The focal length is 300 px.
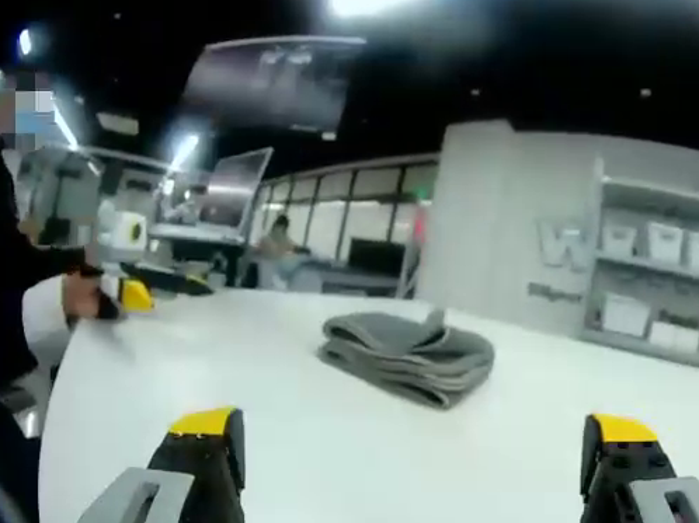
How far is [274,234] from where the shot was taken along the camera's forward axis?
3187 mm

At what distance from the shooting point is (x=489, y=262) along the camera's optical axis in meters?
2.634

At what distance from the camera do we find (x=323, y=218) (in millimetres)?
5283

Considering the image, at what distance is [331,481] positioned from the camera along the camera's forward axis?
14.6 centimetres

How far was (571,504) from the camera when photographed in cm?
10.3

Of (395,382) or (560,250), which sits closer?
(395,382)

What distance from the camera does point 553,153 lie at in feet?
7.594

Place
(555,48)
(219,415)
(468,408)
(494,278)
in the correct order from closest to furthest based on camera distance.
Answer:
1. (219,415)
2. (468,408)
3. (555,48)
4. (494,278)

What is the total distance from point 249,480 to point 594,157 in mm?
3235

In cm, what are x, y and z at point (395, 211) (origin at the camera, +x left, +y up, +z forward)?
(-65.4, 74.2, 427.8)

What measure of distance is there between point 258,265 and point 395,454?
2982 millimetres

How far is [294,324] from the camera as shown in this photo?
52.4 centimetres

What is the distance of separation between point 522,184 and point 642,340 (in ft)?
6.130

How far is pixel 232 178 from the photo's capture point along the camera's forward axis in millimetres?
794

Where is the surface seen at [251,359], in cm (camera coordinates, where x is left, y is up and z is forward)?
(11.9, -11.2, 32.6)

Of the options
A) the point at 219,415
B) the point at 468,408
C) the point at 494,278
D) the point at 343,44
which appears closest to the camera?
the point at 219,415

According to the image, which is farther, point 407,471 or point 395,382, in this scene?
point 395,382

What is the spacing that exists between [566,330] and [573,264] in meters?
0.615

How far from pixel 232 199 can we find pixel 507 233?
2.605 metres

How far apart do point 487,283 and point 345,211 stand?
113.90 inches

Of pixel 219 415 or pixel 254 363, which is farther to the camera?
pixel 254 363

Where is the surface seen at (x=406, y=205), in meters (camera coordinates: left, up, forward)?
(-0.798, 0.810, 4.158)

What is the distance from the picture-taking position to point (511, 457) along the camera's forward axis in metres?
0.173
